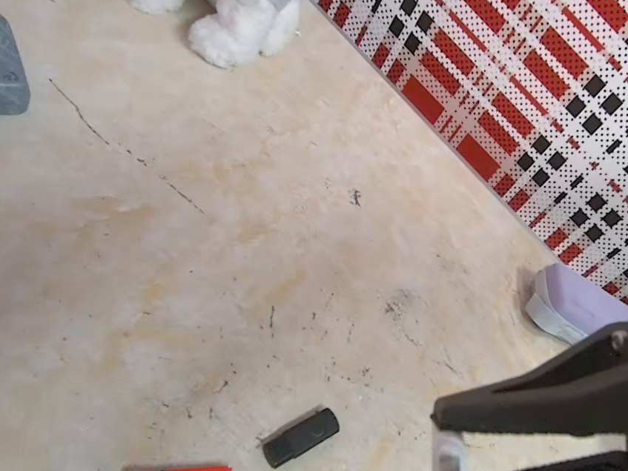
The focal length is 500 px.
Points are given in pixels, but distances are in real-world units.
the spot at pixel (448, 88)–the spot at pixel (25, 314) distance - 57 centimetres
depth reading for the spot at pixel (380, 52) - 76 centimetres
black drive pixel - (299, 437)
